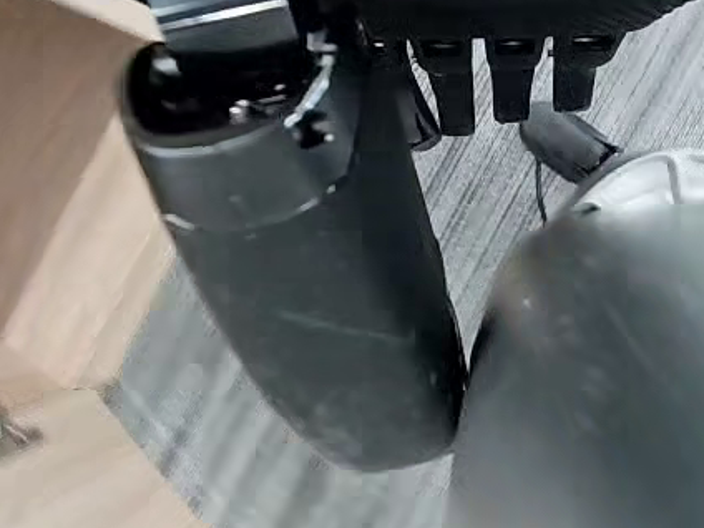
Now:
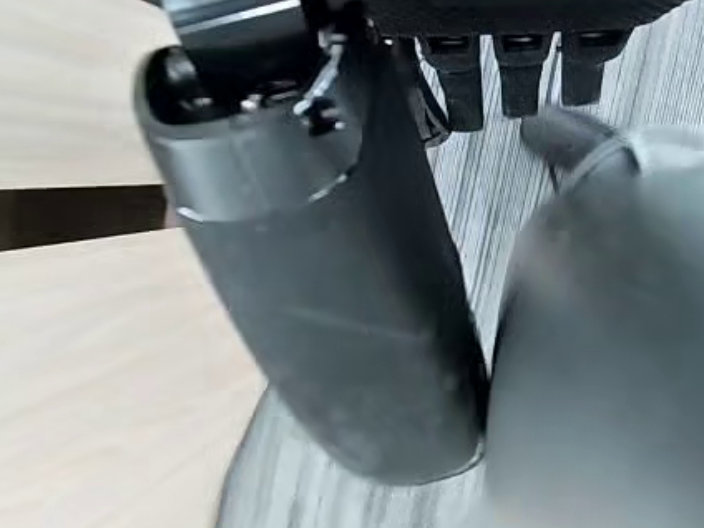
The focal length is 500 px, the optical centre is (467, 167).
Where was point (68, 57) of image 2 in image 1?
out of view
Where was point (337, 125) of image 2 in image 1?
moved
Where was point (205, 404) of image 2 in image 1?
[102, 297]
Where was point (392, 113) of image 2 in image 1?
on the gripper
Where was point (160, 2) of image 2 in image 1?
on the gripper
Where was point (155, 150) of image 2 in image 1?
on the gripper
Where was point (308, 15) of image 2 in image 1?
on the gripper
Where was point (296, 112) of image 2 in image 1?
moved
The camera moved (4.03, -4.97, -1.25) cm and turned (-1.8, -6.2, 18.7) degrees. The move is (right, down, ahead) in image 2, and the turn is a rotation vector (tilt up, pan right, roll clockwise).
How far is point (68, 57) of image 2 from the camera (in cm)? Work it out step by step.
Match in image 1: out of view, so can't triangulate
Estimated depth ≈ 35.9 cm
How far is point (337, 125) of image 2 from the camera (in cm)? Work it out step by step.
Match in image 1: it moved, so can't triangulate
Estimated depth ≈ 5.6 cm
